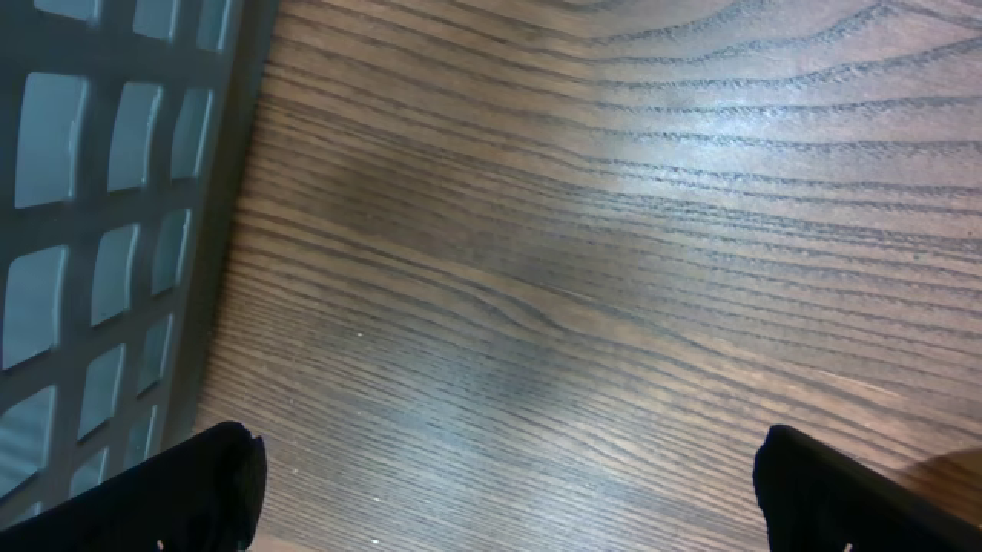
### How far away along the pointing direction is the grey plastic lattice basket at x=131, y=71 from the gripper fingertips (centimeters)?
4.5 centimeters

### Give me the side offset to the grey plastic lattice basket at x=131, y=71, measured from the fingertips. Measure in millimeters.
left: 77 millimeters

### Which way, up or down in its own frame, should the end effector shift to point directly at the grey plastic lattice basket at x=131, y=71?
up

